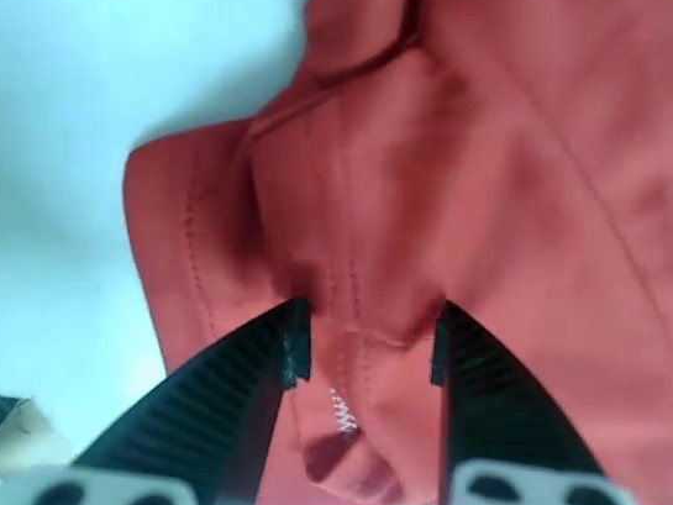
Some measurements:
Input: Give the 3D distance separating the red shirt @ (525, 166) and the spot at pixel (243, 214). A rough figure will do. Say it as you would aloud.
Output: six centimetres
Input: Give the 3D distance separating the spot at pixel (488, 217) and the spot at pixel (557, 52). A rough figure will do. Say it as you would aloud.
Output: four centimetres
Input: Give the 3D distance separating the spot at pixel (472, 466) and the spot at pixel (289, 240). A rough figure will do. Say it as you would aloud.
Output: six centimetres
